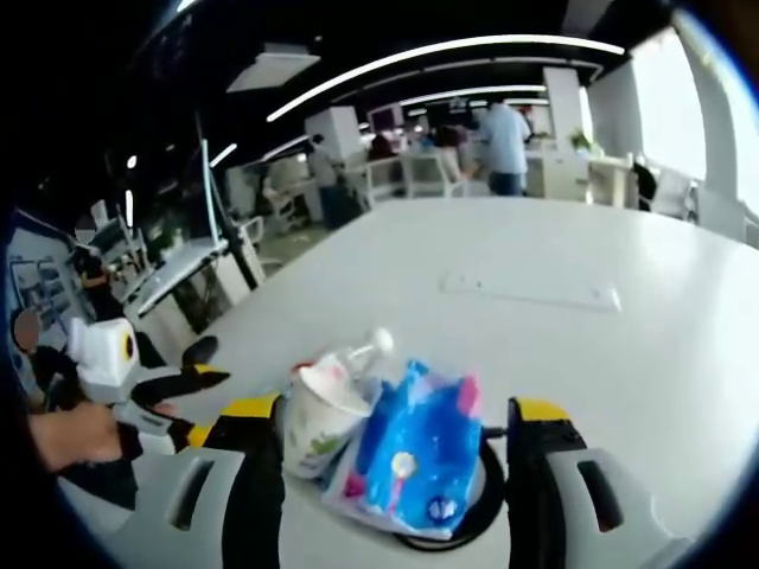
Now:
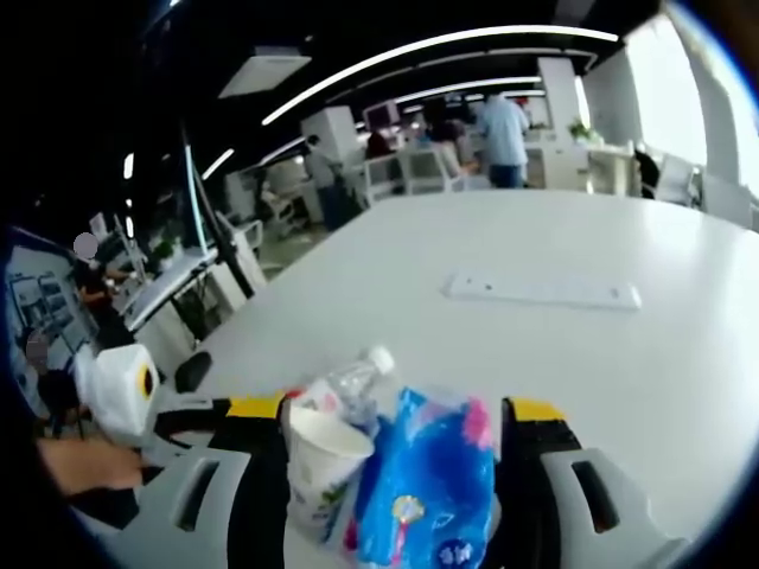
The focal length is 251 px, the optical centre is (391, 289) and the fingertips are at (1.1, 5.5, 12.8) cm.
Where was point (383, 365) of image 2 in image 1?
[385, 345]
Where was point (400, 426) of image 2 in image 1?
[403, 392]
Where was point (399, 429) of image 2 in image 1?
[401, 395]
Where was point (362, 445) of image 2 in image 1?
[364, 407]
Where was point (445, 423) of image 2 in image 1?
[442, 394]
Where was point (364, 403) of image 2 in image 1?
[366, 378]
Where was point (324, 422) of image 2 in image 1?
[331, 383]
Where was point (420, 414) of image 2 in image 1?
[422, 383]
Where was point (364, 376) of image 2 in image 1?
[367, 355]
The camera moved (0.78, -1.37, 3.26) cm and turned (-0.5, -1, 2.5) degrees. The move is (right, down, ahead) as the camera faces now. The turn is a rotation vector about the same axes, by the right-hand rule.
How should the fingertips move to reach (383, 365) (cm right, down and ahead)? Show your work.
Same point in image 1: (385, 345)
Lens distortion: too large to triangulate
Estimated depth ≈ 23.0 cm
Right of the camera ≈ -0.7 cm
Down from the camera ≈ 7.2 cm
Offset = (right, down, depth) − fingertips = (-0.7, 7.2, 23.0) − (1.1, 5.5, 12.8) = (-1.8, 1.7, 10.2) cm
Between the fingers? no
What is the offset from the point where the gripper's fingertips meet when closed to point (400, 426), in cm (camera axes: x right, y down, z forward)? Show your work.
Same point in image 1: (403, 392)
Lens distortion: too large to triangulate
Estimated depth ≈ 15.1 cm
Right of the camera ≈ 0.6 cm
Down from the camera ≈ 9.3 cm
Offset = (right, down, depth) − fingertips = (0.6, 9.3, 15.1) − (1.1, 5.5, 12.8) = (-0.5, 3.8, 2.3) cm
Between the fingers? no
